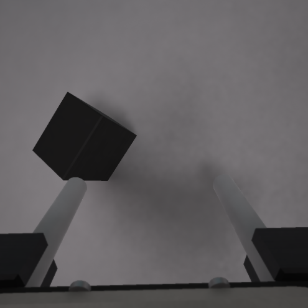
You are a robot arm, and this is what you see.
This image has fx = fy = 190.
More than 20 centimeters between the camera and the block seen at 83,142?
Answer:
Nope
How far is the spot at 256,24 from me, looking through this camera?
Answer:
Approx. 15.1 centimeters
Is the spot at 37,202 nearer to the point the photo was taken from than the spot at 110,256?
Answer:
Nope
